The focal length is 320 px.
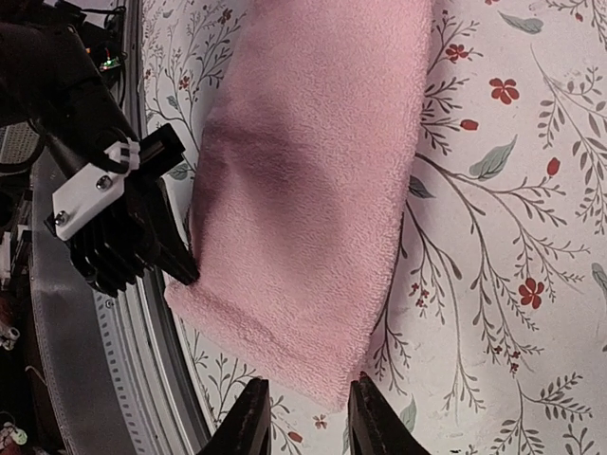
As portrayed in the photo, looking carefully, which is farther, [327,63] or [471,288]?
[327,63]

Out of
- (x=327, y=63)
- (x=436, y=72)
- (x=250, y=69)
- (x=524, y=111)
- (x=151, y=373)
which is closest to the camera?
(x=524, y=111)

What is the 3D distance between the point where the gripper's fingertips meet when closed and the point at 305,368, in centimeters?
8.2

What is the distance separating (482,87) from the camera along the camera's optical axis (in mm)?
145

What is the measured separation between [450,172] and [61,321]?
58.7 cm

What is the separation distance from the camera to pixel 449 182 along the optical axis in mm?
153

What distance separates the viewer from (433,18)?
0.525 feet

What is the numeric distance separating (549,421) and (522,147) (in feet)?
0.463

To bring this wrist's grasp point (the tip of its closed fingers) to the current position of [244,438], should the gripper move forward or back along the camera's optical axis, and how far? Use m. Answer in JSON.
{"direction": "back", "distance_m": 0.031}

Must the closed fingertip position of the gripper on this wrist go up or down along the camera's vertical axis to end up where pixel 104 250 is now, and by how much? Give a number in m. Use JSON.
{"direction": "up", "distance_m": 0.043}

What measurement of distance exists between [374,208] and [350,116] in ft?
0.181

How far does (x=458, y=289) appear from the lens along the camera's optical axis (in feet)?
0.477

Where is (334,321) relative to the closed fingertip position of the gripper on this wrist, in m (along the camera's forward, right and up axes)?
(0.073, 0.014, 0.001)

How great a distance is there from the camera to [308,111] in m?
0.188

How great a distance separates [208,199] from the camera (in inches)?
8.77

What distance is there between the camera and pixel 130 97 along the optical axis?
34.3cm

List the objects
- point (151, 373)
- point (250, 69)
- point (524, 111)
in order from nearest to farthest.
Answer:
point (524, 111)
point (250, 69)
point (151, 373)

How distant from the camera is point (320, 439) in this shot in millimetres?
175

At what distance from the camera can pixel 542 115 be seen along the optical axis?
12.8cm

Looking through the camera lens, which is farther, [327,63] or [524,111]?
[327,63]

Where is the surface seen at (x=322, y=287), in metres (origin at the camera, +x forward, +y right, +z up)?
(0.172, 0.010, -0.034)

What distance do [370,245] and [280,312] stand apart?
6.8 centimetres

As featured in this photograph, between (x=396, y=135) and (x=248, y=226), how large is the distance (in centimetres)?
10.6

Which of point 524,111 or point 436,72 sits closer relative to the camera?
point 524,111

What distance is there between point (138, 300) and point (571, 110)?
36.9 centimetres

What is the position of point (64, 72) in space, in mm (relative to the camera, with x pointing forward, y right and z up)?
(142, -144, 92)

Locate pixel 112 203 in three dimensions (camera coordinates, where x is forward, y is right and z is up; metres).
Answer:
(0.115, -0.078, 0.009)
